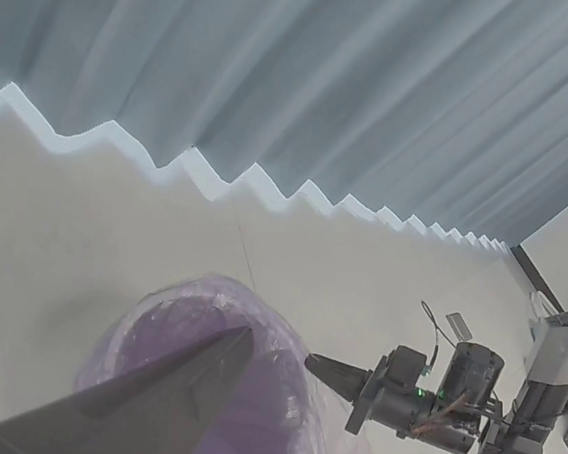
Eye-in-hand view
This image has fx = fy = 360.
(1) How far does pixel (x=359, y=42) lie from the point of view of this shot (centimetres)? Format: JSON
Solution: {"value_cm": 62.0}
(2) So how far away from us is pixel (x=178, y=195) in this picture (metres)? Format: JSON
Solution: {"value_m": 0.819}
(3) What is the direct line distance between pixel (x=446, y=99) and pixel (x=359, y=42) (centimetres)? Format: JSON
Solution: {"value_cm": 35.7}
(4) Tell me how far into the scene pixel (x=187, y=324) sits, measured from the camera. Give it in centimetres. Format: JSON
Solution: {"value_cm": 44.9}
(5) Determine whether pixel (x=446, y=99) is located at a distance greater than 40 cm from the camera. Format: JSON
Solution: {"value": true}
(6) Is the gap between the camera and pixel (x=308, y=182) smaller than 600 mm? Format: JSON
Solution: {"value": false}
